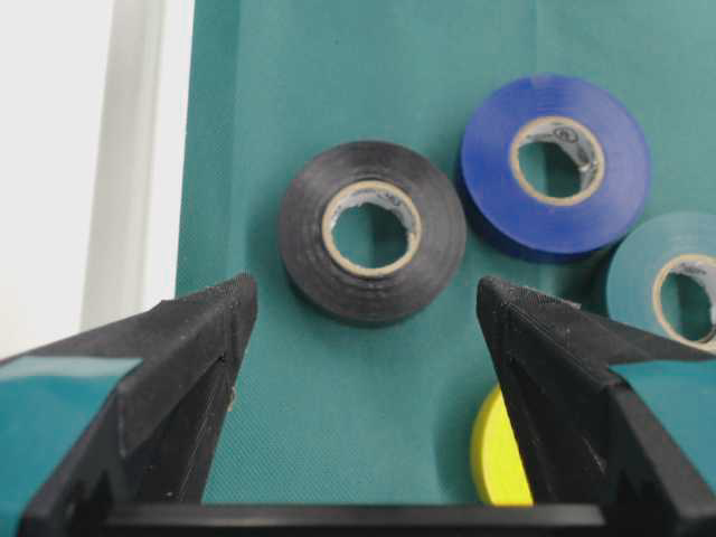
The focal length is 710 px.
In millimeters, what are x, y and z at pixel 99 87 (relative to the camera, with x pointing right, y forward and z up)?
(-100, 287, 71)

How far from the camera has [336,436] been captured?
0.260 m

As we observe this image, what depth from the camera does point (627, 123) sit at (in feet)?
0.931

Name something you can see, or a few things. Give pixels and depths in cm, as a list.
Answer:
- black roll (371, 231): 28.3 cm

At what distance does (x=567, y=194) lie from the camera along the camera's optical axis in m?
0.293

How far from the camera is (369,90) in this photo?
29.9 centimetres

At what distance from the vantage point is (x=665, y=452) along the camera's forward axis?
3.40 inches

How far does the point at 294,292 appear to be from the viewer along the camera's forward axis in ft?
0.897

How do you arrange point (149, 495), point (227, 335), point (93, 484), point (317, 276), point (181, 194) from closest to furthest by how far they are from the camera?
point (93, 484) < point (149, 495) < point (227, 335) < point (317, 276) < point (181, 194)

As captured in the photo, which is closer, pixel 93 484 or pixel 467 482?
pixel 93 484

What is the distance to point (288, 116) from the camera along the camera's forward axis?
0.963ft

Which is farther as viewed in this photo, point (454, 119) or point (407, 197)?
point (454, 119)

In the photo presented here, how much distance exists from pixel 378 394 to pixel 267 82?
0.136m

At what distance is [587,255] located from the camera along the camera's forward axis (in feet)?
0.908

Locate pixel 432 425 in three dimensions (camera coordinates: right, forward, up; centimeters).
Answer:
(3.2, 26.4, -6.0)

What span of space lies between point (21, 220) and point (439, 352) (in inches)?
6.55

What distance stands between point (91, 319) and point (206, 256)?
4.8cm

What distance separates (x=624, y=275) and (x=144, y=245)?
0.175m
